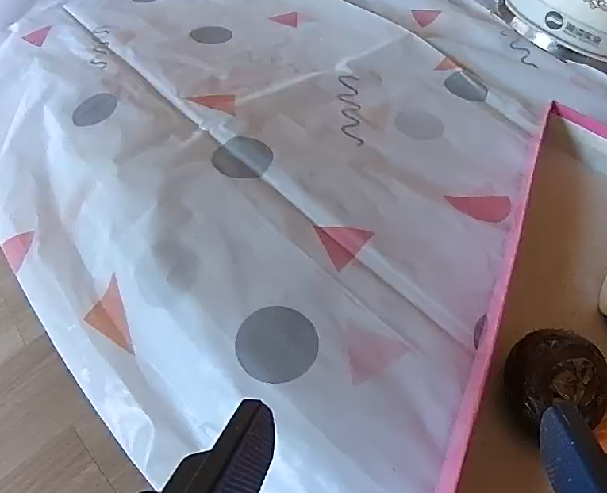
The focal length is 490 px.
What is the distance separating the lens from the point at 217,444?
95mm

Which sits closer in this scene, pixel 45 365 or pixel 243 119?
pixel 243 119

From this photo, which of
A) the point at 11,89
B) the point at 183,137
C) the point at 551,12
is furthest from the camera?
the point at 551,12

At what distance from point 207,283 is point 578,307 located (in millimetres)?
164

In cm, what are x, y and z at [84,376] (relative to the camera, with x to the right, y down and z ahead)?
(-9.8, 5.4, 19.3)

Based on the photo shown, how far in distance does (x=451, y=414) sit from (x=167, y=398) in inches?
4.29

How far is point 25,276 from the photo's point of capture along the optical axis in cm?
21.5

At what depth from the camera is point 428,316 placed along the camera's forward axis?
19.1cm

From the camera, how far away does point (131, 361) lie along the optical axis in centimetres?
18.9

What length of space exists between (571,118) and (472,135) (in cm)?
6.5

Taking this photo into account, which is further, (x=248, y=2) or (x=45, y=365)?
(x=45, y=365)

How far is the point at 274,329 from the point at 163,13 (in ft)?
0.936

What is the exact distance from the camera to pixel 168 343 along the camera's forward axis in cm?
18.6

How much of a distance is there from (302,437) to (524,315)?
0.351ft

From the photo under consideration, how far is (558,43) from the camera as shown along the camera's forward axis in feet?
1.241

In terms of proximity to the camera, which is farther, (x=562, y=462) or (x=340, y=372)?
(x=340, y=372)

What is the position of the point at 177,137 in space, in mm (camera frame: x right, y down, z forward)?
(-67, -56, 244)

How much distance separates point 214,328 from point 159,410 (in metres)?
0.040

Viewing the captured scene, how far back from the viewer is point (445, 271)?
207 millimetres

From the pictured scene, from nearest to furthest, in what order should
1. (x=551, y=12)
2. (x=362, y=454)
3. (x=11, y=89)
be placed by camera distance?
1. (x=362, y=454)
2. (x=11, y=89)
3. (x=551, y=12)

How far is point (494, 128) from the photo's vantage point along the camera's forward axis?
28.5 cm

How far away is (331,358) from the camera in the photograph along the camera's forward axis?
0.578ft

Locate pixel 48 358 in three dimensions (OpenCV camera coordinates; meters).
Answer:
(-0.432, 0.172, 0.715)
